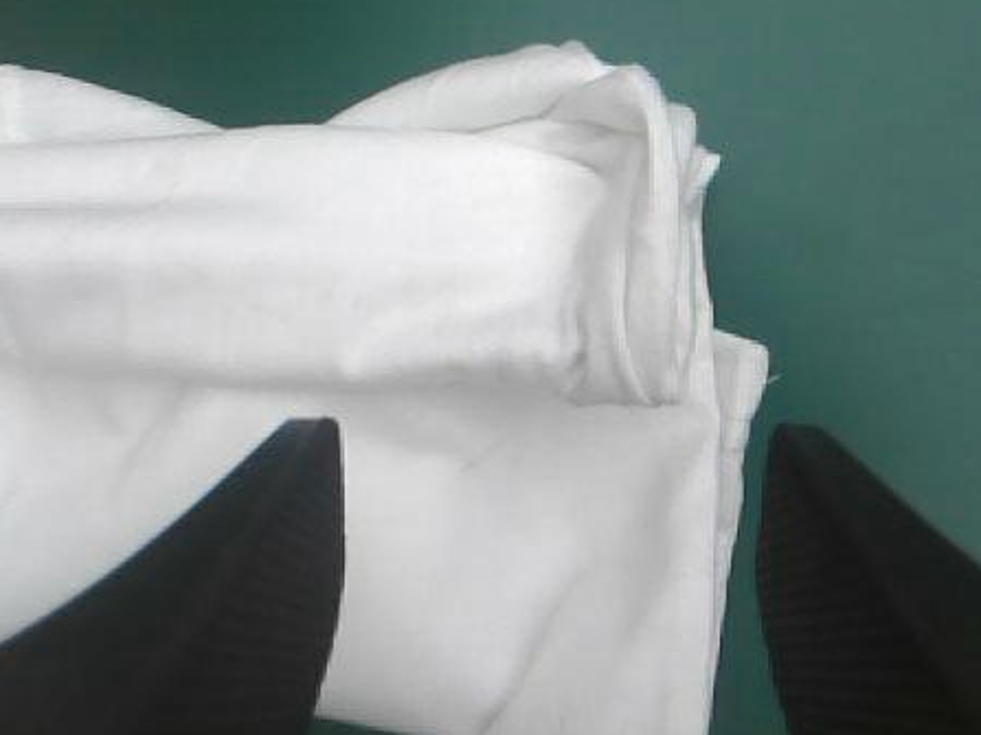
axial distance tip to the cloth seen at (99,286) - 10 cm
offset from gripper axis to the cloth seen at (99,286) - left: 9 cm and down: 2 cm
